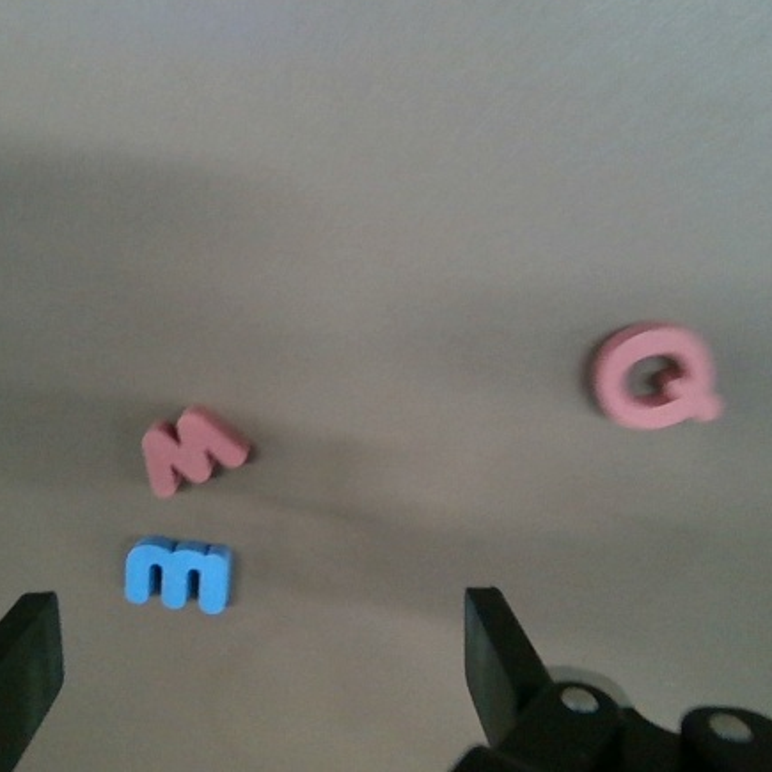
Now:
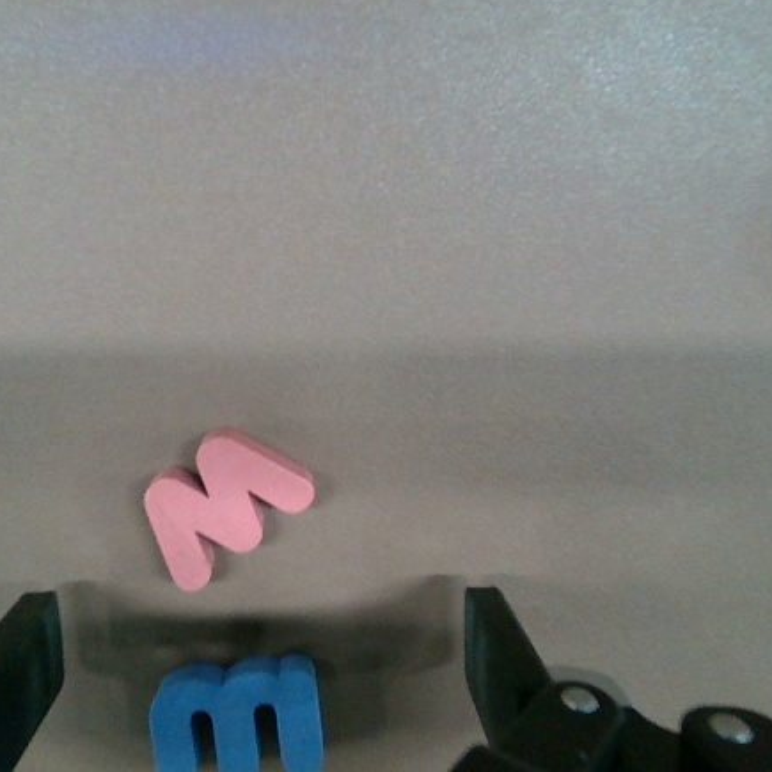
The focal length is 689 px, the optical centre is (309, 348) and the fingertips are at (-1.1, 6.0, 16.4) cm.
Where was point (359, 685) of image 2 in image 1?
[257, 568]
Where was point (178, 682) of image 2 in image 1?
[146, 545]
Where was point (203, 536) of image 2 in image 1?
[174, 468]
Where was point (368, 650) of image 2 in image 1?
[266, 549]
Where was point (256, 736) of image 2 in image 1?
[186, 586]
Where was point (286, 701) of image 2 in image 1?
[208, 570]
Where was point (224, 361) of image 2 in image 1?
[205, 365]
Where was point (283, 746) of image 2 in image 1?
[201, 594]
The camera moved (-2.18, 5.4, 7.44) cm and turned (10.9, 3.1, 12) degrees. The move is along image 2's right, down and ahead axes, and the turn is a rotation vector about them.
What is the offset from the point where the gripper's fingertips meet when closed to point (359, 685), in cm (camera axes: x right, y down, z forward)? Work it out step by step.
In image 1: (257, 568)
Lens distortion: small
Corrected for the turn = (257, 568) rotated by (-10.9, -3.1, -12) degrees = (279, 735)
Disparity in x = 279 - 359 = -80 px
Pixels from centre = 279 - 309 = -30 px
Depth = (focal length · move right - pixels from centre · move ahead) / disparity = (689 · (-2.18) - (-30) · 7.44) / (-80) = (-1502.02 - (-223.2)) / (-80) = -1278.82 / (-80) = 16.0 cm
Right of the camera = (x - centre x) · depth / focal length = (359 - 309) · 16.0 / 689 = 1.2 cm
Down from the camera = (y - centre y) · depth / focal length = (685 - 348) · 16.0 / 689 = 7.8 cm
Offset = (right, down, depth) - fingertips = (1.2, 7.8, 16.0) - (-1.1, 6.0, 16.4) = (2.3, 1.8, -0.4) cm
Between the fingers? no
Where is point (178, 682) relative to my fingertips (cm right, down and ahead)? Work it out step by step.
In image 1: (146, 545)
Lens distortion: small
Corrected for the turn = (146, 545) rotated by (-10.9, -3.1, -12) degrees = (155, 738)
Disparity in y = 738 - 682 = 56 px
Pixels from centre = 738 - 348 = 390 px
Depth = (focal length · move down - pixels from centre · move ahead) / disparity = (689 · 5.4 - 390 · 7.44) / 56 = (3720.6 - 2901.6) / 56 = 819 / 56 = 14.6 cm
Right of the camera = (x - centre x) · depth / focal length = (178 - 309) · 14.6 / 689 = -2.8 cm
Down from the camera = (y - centre y) · depth / focal length = (682 - 348) · 14.6 / 689 = 7.1 cm
Offset = (right, down, depth) - fingertips = (-2.8, 7.1, 14.6) - (-1.1, 6.0, 16.4) = (-1.7, 1.1, -1.8) cm
Between the fingers? yes
